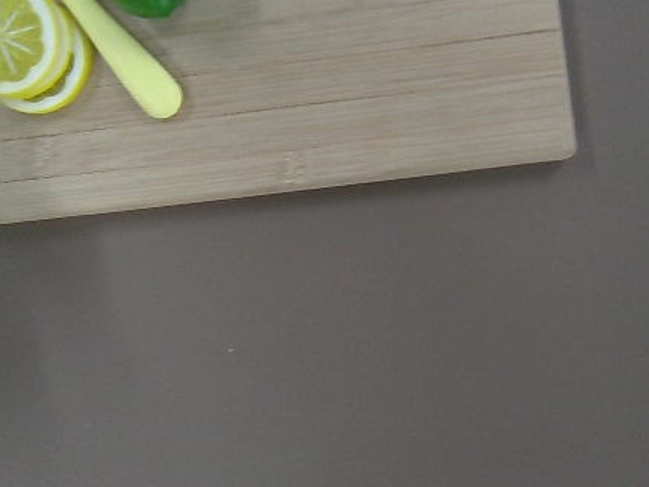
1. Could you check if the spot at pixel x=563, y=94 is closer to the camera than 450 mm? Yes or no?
Yes.
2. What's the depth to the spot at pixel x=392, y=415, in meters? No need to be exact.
0.37 m or so.
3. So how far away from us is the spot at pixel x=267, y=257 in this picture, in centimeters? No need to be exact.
Approximately 38 cm.
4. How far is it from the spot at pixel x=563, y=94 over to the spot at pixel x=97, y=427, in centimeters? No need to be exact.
Estimated: 30 cm.
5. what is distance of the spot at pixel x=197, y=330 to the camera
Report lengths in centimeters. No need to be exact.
It's about 38 cm away.
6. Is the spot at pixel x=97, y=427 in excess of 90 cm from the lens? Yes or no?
No.
